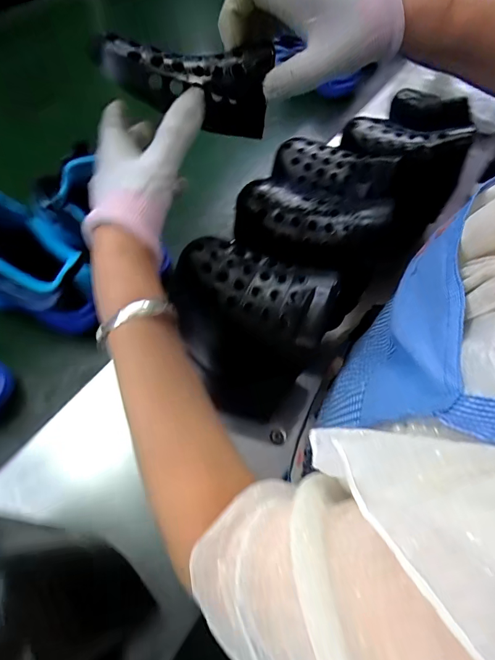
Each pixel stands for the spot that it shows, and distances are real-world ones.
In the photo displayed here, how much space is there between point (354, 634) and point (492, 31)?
0.42 metres

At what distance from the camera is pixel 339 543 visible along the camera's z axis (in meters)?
0.16

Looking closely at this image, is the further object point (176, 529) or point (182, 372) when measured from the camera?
point (182, 372)

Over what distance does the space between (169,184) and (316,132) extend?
50.7 centimetres

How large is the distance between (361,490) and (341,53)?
29.9cm

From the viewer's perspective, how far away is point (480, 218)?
0.20 meters

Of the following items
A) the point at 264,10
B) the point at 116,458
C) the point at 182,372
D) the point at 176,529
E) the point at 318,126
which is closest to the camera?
the point at 176,529

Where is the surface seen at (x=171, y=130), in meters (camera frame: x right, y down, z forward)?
(-0.052, -0.137, 0.270)

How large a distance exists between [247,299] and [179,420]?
4.98 inches

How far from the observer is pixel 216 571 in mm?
204

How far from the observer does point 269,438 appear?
0.44 meters

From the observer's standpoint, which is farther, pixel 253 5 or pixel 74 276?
pixel 74 276

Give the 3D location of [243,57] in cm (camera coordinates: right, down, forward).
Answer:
(-0.3, -20.4, 29.5)

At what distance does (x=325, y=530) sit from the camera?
6.64 inches

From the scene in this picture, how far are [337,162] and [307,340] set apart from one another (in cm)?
25.4

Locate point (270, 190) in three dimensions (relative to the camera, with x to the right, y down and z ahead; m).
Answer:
(0.022, -0.134, 0.376)

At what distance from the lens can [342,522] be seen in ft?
0.56

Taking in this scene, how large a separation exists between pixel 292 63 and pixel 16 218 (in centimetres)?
34.2

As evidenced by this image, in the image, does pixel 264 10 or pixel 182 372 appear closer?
pixel 182 372

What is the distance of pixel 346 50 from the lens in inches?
11.23

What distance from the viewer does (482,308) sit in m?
0.20

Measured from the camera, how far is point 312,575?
15.0 cm

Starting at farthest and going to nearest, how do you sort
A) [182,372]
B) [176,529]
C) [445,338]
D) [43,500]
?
[43,500] > [182,372] > [176,529] > [445,338]
